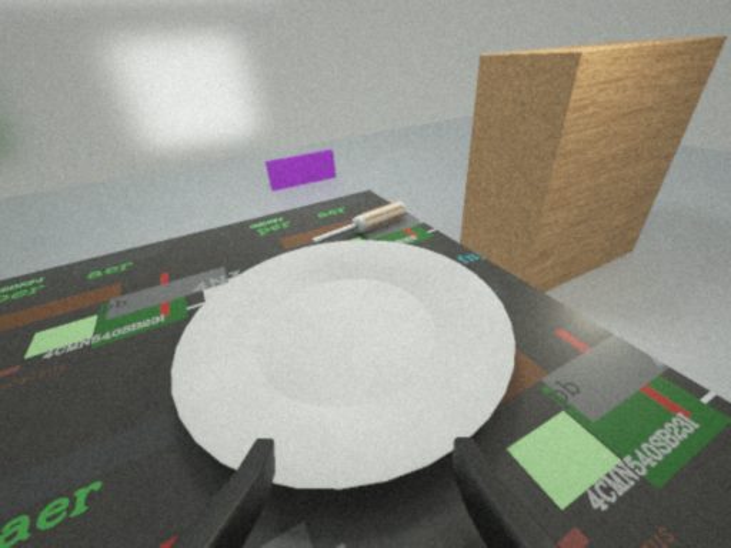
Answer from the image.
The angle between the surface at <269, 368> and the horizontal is 1°.
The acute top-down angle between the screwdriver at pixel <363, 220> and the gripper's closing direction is 36°.
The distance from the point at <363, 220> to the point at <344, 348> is 7.2 inches.
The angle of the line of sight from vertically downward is 56°.
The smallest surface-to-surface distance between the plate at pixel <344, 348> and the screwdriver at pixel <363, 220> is 0.9 inches.
